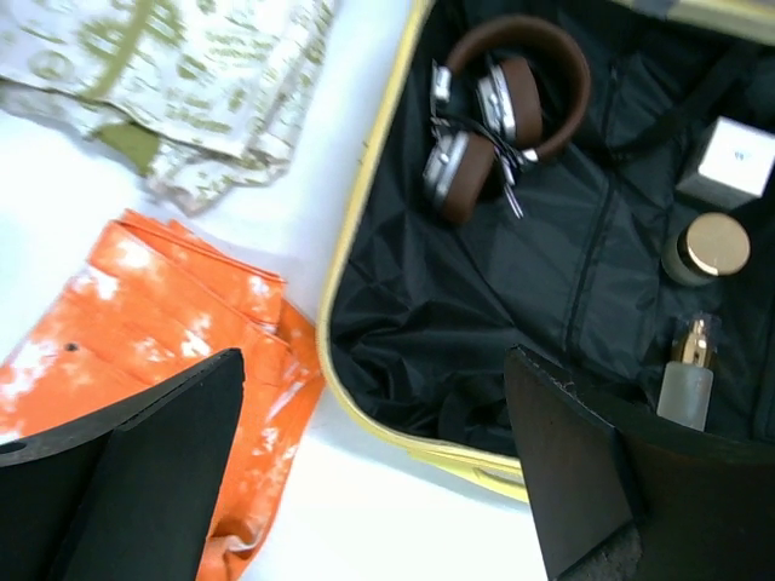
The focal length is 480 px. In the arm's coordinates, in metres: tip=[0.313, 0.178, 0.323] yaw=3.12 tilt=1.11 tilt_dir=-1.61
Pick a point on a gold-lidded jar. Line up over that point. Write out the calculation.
Gold-lidded jar: at (705, 248)
Going straight down, the gripper lands at: (374, 388)
Offset right in the image ~ 0.293 m
Offset up in the image ~ 0.119 m
Image right, in the arm's axes = (cos(yaw), sin(yaw)) = (cos(3.12), sin(3.12)) = (-1.000, 0.022)
Image up, in the arm's axes = (-sin(yaw), cos(yaw)) = (-0.022, -1.000)
Move = offset right * image right + offset up * image up = 0.293 * (-1.000, 0.022) + 0.119 * (-0.022, -1.000) = (-0.296, -0.113) m
Target = tip + move = (0.313, 0.178) + (-0.296, -0.113) = (0.017, 0.065) m
Length of the move = sqrt((-0.296)**2 + (-0.113)**2) = 0.317 m
Already lined up (within 0.02 m)? 0.317 >= 0.02, so no
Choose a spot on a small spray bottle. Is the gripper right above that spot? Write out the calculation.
Small spray bottle: at (687, 377)
Going straight down, the gripper lands at: (374, 388)
Offset right in the image ~ 0.275 m
Offset up in the image ~ 0.008 m
Image right, in the arm's axes = (cos(yaw), sin(yaw)) = (cos(3.12), sin(3.12)) = (-1.000, 0.022)
Image up, in the arm's axes = (-sin(yaw), cos(yaw)) = (-0.022, -1.000)
Move = offset right * image right + offset up * image up = 0.275 * (-1.000, 0.022) + 0.008 * (-0.022, -1.000) = (-0.275, -0.002) m
Target = tip + move = (0.313, 0.178) + (-0.275, -0.002) = (0.038, 0.176) m
Length of the move = sqrt((-0.275)**2 + (-0.002)**2) = 0.275 m
Lined up (within 0.02 m)? 0.275 >= 0.02, so no
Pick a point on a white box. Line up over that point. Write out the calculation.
White box: at (729, 162)
Going straight down, the gripper lands at: (374, 388)
Offset right in the image ~ 0.324 m
Offset up in the image ~ 0.199 m
Image right, in the arm's axes = (cos(yaw), sin(yaw)) = (cos(3.12), sin(3.12)) = (-1.000, 0.022)
Image up, in the arm's axes = (-sin(yaw), cos(yaw)) = (-0.022, -1.000)
Move = offset right * image right + offset up * image up = 0.324 * (-1.000, 0.022) + 0.199 * (-0.022, -1.000) = (-0.328, -0.192) m
Target = tip + move = (0.313, 0.178) + (-0.328, -0.192) = (-0.015, -0.014) m
Length of the move = sqrt((-0.328)**2 + (-0.192)**2) = 0.380 m
Already lined up (within 0.02 m)? 0.380 >= 0.02, so no
